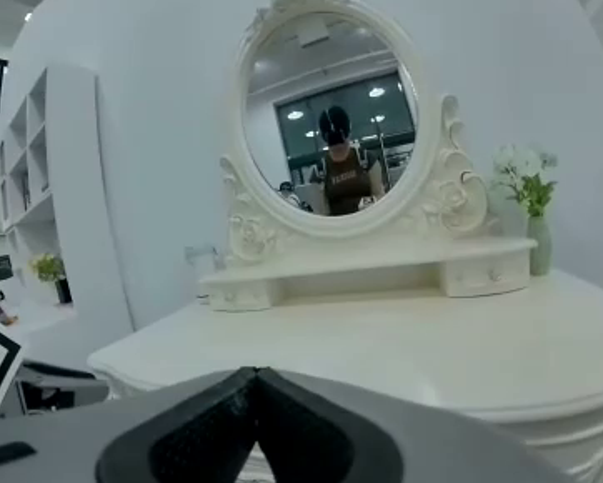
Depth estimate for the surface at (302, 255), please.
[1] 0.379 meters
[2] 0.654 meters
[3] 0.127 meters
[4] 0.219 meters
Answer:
2
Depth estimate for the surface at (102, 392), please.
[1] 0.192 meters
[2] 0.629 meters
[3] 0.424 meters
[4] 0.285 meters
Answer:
1
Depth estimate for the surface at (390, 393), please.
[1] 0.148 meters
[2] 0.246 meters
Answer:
2
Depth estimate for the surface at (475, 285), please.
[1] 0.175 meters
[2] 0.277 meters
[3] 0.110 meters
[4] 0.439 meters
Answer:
4
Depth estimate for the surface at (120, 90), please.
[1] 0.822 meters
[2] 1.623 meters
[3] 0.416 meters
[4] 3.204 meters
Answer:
1
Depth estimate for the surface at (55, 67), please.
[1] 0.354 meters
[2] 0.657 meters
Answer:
2
